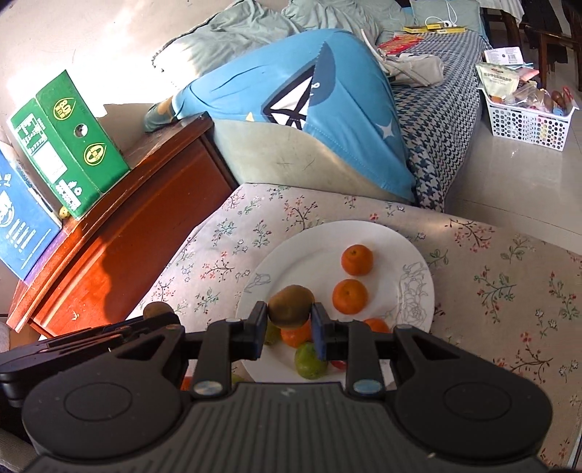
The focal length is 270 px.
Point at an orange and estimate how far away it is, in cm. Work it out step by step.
Location: (350, 297)
Opposite edges: (331, 296), (368, 296)
Size in pixels = 368 - 331 = 37 px
Actual size ≈ 3.4 cm
Depth = focal length × actual size / size in pixels = 270 × 3.4 / 37 = 24.8 cm
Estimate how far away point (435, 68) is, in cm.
43.5
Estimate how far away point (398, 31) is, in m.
1.02
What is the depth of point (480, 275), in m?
0.21
